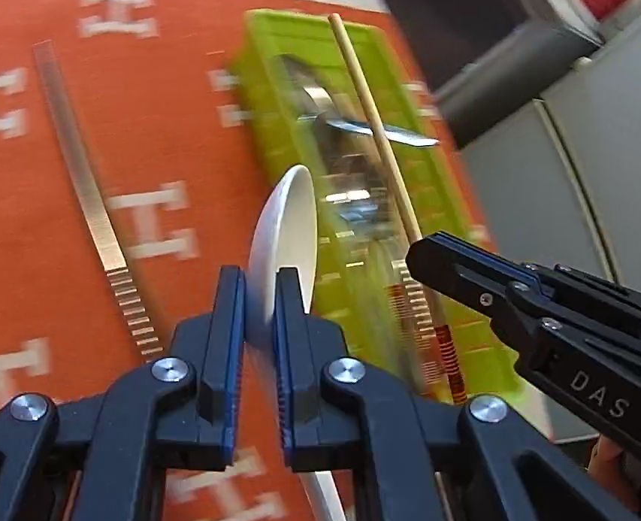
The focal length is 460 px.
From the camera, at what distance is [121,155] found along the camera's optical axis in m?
0.227

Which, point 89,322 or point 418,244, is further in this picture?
point 89,322

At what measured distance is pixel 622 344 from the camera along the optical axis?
0.123 m

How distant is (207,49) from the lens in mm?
281

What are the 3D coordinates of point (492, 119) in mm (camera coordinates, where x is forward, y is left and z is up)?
(779, -322, 241)

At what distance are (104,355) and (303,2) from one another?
1.075 feet

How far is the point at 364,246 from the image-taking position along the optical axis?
0.301 m

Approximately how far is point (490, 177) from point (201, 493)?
0.680 metres

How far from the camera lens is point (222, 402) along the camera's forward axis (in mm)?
79

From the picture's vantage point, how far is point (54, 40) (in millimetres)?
216

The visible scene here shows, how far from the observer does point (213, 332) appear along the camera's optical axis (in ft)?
0.310

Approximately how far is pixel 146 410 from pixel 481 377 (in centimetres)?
28.8

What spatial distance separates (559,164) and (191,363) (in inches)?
27.42

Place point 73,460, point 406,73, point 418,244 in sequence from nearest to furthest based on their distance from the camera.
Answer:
point 73,460 → point 418,244 → point 406,73

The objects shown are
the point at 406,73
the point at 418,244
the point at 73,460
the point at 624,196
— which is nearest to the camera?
the point at 73,460

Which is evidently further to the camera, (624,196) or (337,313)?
(624,196)

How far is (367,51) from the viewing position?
0.337 m

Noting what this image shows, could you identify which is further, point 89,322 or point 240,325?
point 89,322

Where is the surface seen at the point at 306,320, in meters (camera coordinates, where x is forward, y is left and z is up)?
(0.102, 0.003, -0.013)

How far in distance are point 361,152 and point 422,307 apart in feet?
0.372

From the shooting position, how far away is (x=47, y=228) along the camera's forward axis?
19.5 cm

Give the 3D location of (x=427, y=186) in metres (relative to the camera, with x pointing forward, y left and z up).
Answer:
(0.326, -0.078, 0.051)

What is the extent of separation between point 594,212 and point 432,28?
42.9 centimetres
